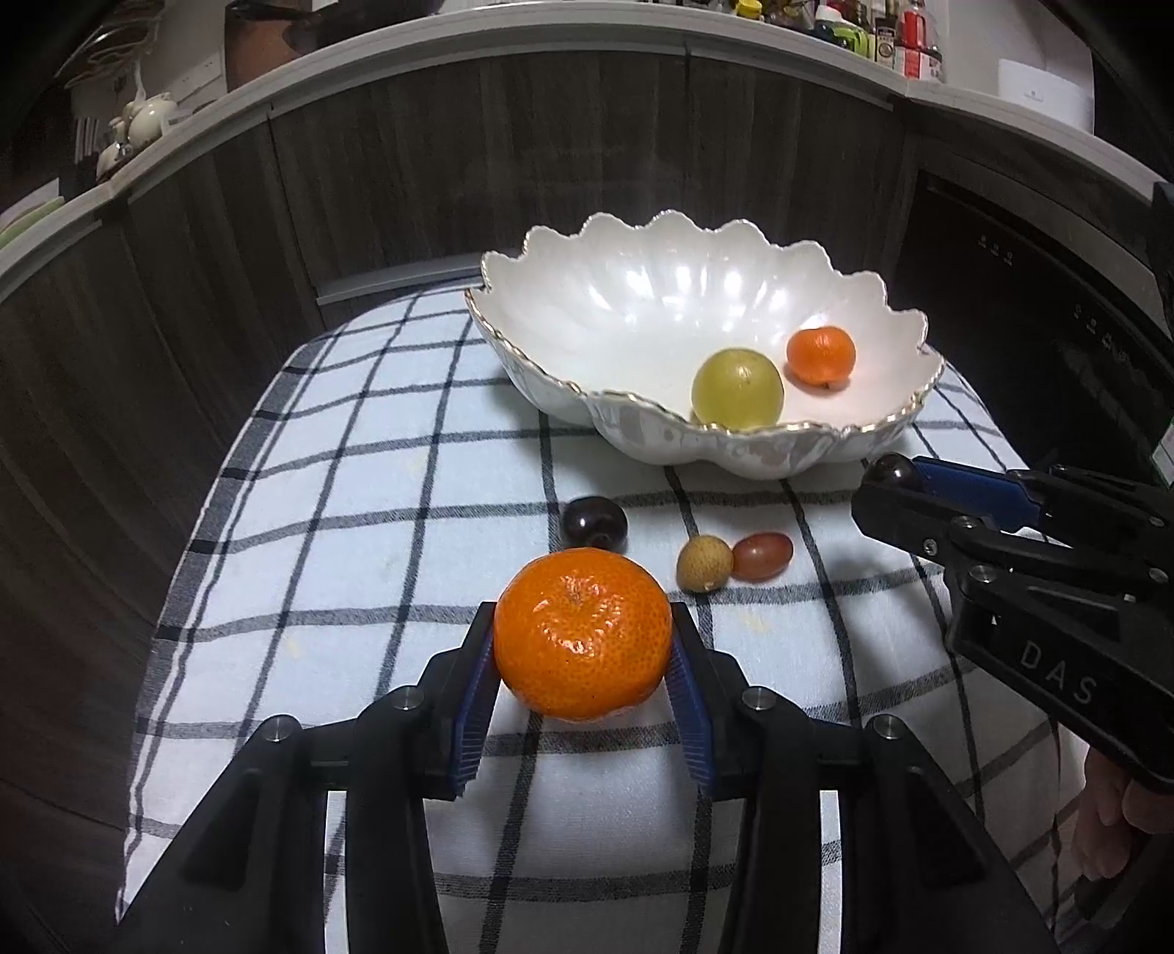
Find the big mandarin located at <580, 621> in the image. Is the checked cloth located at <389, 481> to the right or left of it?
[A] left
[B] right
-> [A]
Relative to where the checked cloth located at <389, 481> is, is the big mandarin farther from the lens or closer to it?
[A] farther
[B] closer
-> [B]
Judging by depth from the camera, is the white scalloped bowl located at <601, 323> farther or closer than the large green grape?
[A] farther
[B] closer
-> [A]
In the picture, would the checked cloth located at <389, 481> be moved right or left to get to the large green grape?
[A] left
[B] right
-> [B]
